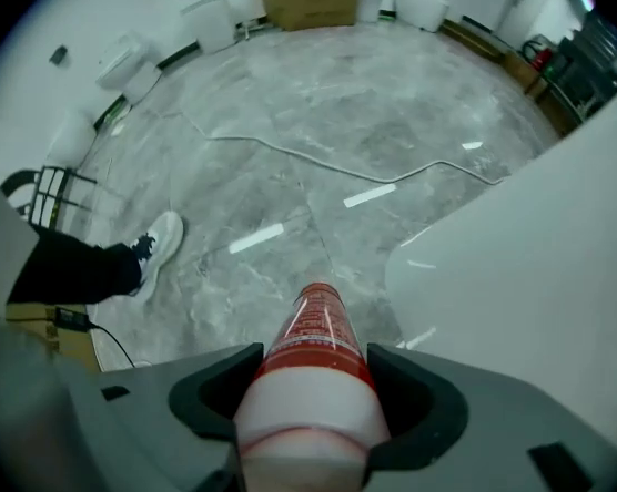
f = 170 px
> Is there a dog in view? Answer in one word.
No
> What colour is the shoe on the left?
The shoe is mostly white.
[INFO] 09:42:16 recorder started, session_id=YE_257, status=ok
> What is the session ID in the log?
The session ID is YE_257.
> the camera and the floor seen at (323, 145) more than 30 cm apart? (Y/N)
Y
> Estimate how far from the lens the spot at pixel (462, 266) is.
32.0 cm
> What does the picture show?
A gripper holds a red and white bottle above a shiny grey floor, with a cable across it, a person's foot on the left and boxes and white objects along the wall.
